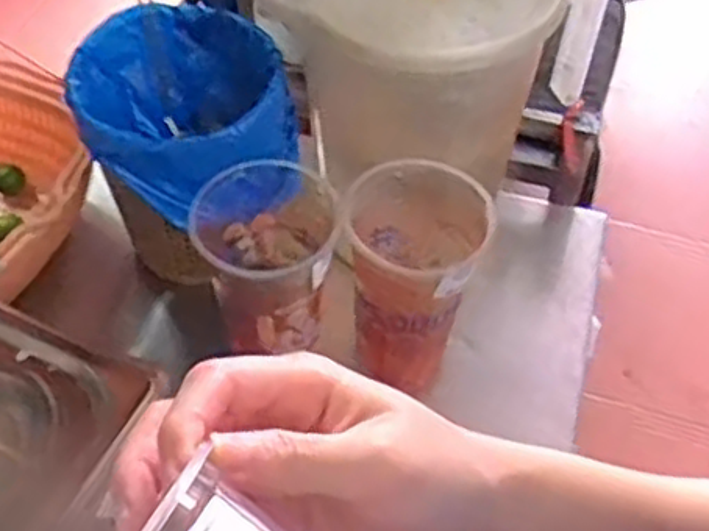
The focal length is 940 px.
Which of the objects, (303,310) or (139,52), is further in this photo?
(139,52)

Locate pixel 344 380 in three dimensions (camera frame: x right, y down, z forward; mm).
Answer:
(-3, 38, 315)

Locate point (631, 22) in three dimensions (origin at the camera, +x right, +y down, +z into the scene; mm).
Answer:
(621, -544, 2105)

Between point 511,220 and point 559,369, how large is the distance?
5.56 inches

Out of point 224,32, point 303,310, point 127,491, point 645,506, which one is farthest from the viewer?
point 224,32

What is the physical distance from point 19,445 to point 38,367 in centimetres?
5.1

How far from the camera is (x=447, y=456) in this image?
311 mm

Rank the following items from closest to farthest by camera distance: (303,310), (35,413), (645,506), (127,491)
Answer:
1. (127,491)
2. (645,506)
3. (35,413)
4. (303,310)

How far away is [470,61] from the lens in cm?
56.2

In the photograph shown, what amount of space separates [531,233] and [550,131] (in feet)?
0.307

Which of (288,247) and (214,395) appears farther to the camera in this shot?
(288,247)

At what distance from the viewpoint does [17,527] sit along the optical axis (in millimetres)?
517

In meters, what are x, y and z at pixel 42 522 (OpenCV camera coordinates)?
(-0.171, 0.141, 0.518)

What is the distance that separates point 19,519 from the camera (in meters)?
0.520

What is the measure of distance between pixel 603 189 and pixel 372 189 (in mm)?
2089

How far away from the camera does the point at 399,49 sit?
558mm

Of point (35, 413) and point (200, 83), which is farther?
point (200, 83)

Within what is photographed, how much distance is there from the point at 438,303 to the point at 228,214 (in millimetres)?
159

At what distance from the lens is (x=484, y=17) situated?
574 mm

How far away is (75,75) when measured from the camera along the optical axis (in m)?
0.632

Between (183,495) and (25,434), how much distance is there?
342 millimetres

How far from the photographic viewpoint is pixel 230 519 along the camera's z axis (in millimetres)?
235

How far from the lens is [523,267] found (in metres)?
0.765
